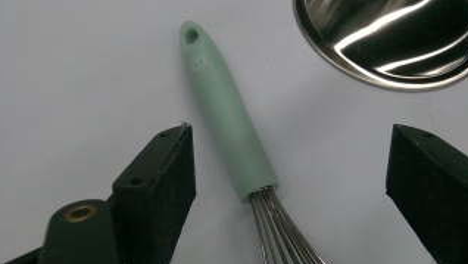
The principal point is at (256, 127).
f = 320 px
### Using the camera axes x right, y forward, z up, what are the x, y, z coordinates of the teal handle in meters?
(-0.003, 0.157, -0.019)

